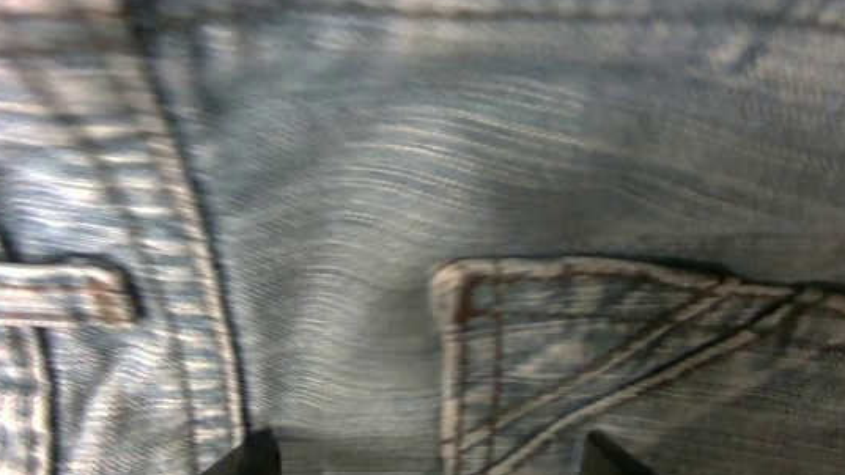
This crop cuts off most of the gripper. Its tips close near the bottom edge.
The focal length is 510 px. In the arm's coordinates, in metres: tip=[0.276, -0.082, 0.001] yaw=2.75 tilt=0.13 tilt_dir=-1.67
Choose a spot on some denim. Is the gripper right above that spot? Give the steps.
Denim: at (246, 153)
Where the gripper would land: (431, 418)
Error right in the image ≈ -0.033 m
Error up in the image ≈ 0.054 m
Image right, in the arm's axes = (cos(yaw), sin(yaw)) = (cos(2.75), sin(2.75)) = (-0.924, 0.382)
Image up, in the arm's axes = (-sin(yaw), cos(yaw)) = (-0.382, -0.924)
Move = error right × image right + error up × image up = -0.033 × (-0.924, 0.382) + 0.054 × (-0.382, -0.924) = (0.010, -0.063) m
Target = tip + move = (0.276, -0.082) + (0.010, -0.063) = (0.286, -0.145) m
Length of the move = √(0.010² + (-0.063)²) = 0.064 m
Lined up (within 0.02 m)? 0.064 ≥ 0.02, so no
